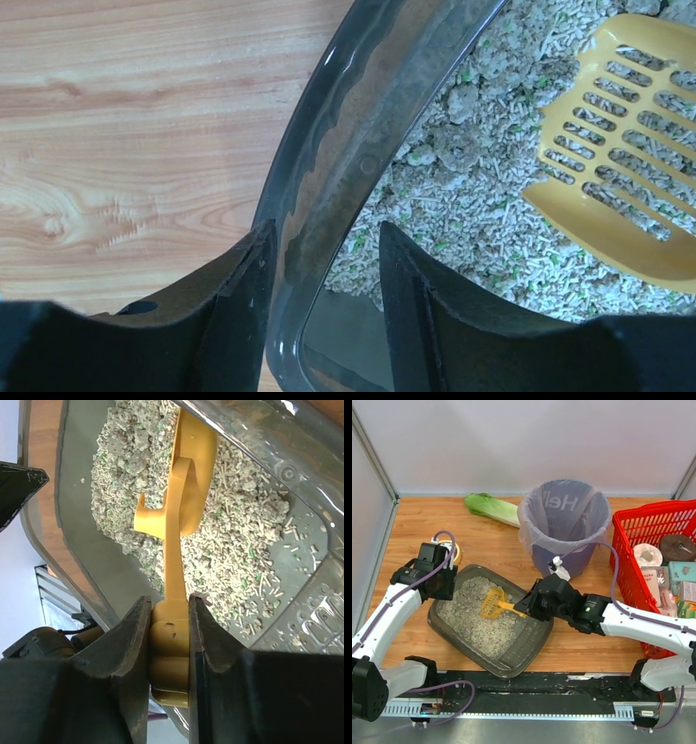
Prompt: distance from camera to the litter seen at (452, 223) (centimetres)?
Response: 23.7cm

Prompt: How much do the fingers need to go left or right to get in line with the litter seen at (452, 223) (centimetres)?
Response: 7.2cm right

